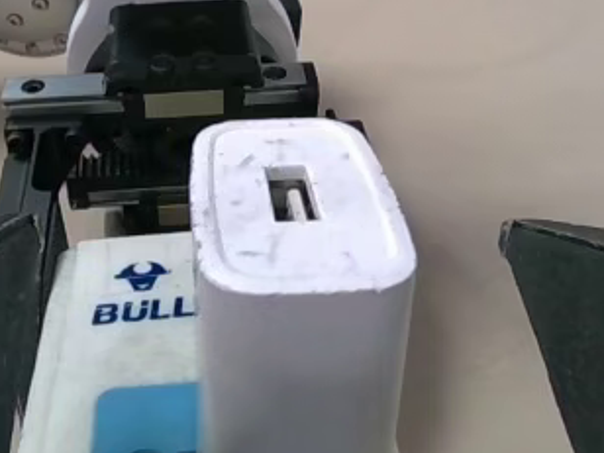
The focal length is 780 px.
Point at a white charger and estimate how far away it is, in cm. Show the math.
Position in the image: (301, 322)
Opposite edges: (198, 354), (406, 346)
Span in the image = √((406 - 198)² + (354 - 346)²) = 208 px
True span ≈ 2.1 cm
Distance from the camera = focal length · true span / span in the image = 780 · 2.1 / 208 = 7.9 cm
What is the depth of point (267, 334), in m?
0.078
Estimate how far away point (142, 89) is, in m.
0.179
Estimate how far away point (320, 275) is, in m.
0.077
